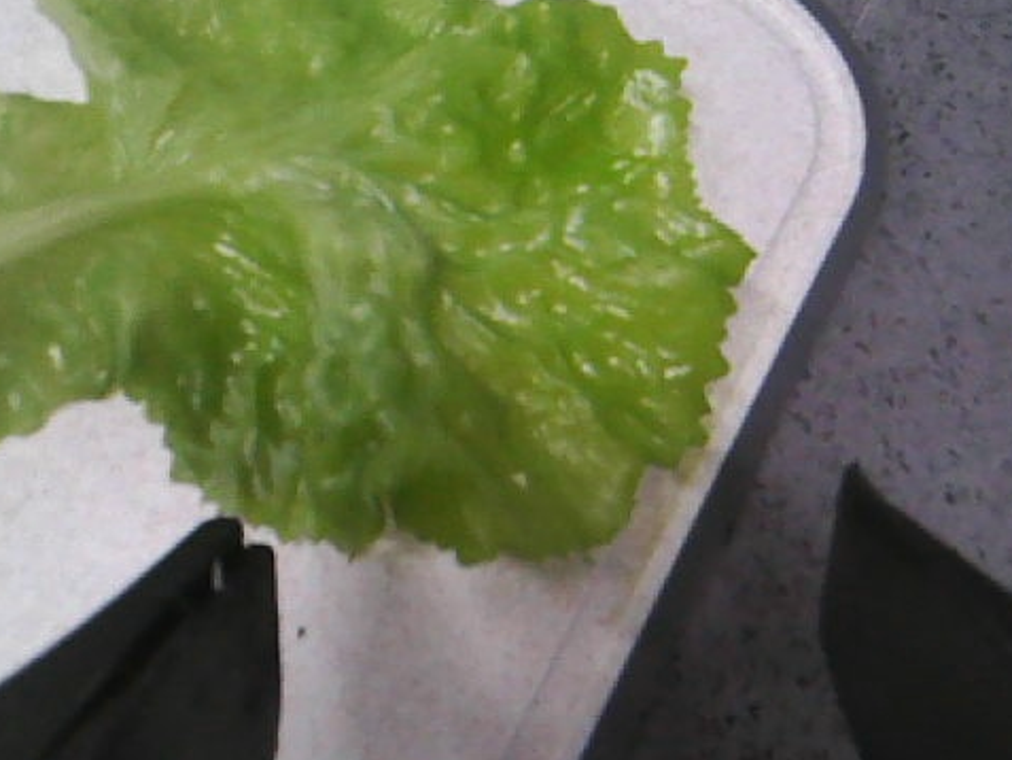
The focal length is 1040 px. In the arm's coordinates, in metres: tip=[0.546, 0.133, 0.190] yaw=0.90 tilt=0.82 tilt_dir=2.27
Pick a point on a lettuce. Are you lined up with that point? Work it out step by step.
Lettuce: at (344, 285)
Going straight down, the gripper lands at: (482, 647)
Offset right in the picture ≈ -0.024 m
Offset up in the picture ≈ 0.047 m
Picture right, in the arm's axes = (cos(yaw), sin(yaw)) = (cos(0.90), sin(0.90)) = (0.622, 0.783)
Picture up, in the arm's axes = (-sin(yaw), cos(yaw)) = (-0.783, 0.622)
Move = offset right * picture right + offset up * picture up = -0.024 * (0.622, 0.783) + 0.047 * (-0.783, 0.622) = (-0.052, 0.010) m
Target = tip + move = (0.546, 0.133) + (-0.052, 0.010) = (0.494, 0.143) m
Length of the move = sqrt((-0.052)^2 + 0.010^2) = 0.053 m
Lined up (within 0.02 m)? 0.053 >= 0.02, so no
